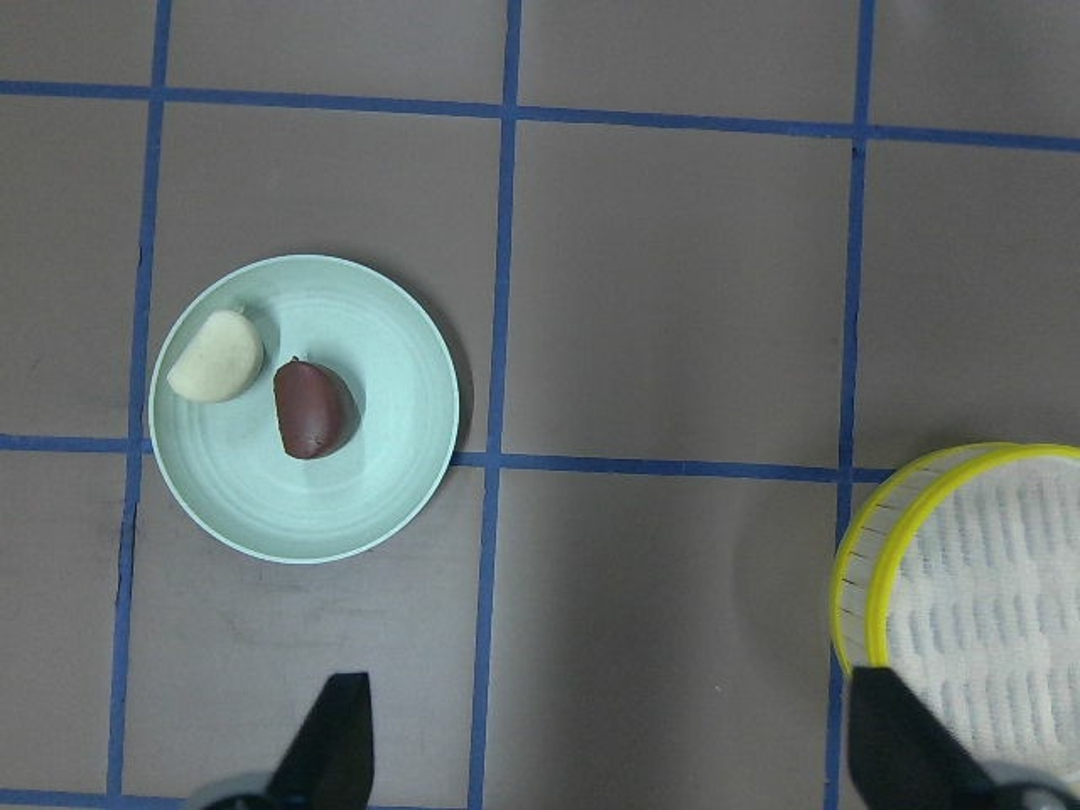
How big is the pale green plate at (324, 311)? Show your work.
True size ≈ 20.2 cm
Edges: (303, 255), (303, 562)
Size in the image = 562 - 255 = 307 px
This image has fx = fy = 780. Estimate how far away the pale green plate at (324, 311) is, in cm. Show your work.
Distance = focal length · true size / size in the image = 780 · 20.2 / 307 = 51.3 cm
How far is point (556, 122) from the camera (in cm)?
54.5
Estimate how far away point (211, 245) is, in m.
0.538
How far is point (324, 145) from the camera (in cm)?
54.1
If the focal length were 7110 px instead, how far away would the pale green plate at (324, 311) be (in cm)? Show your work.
Distance = focal length · true size / size in the image = 7110 · 20.2 / 307 = 467.8 cm
